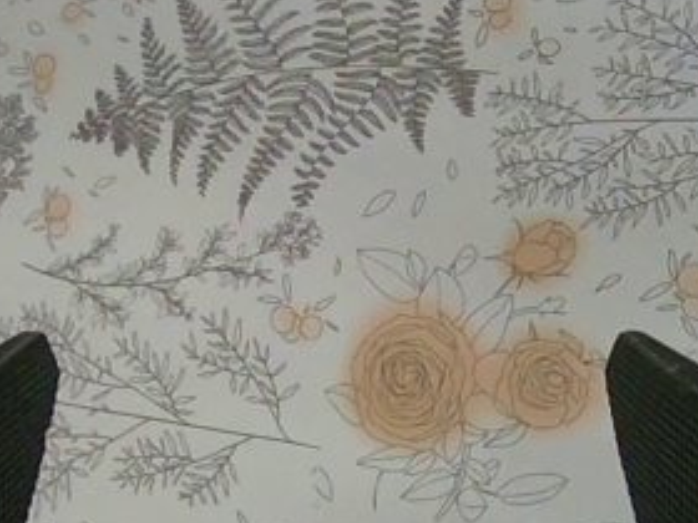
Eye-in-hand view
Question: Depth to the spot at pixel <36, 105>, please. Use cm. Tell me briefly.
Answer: The range from the camera to the spot at pixel <36, 105> is 38.0 centimeters.

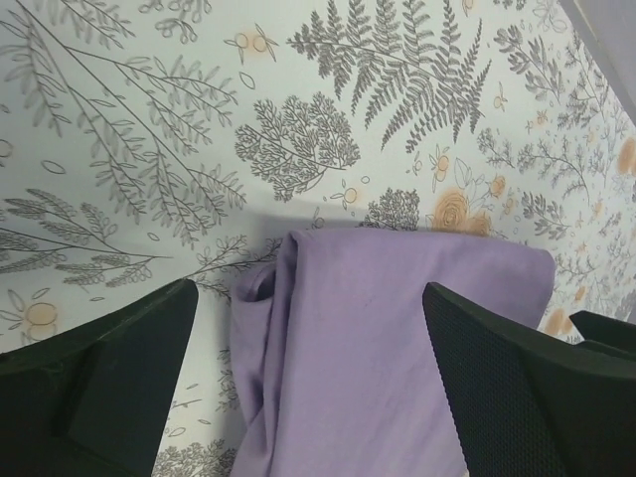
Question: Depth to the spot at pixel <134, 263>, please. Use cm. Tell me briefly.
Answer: The range from the camera to the spot at pixel <134, 263> is 17.5 centimeters.

